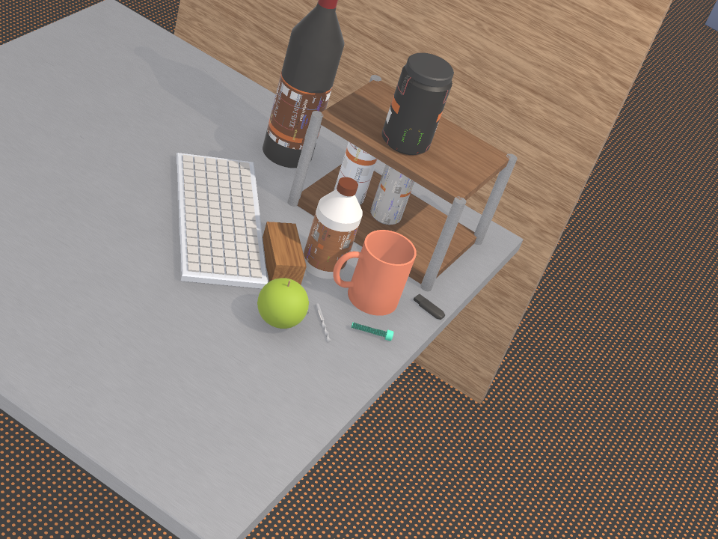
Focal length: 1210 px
The longest visible dimension of the jar is 16 centimeters.
Side to side, the width of the jar is about 8 centimeters.
A grasp on the bottle at [333, 229] requires a jaw opening of about 7 centimeters.
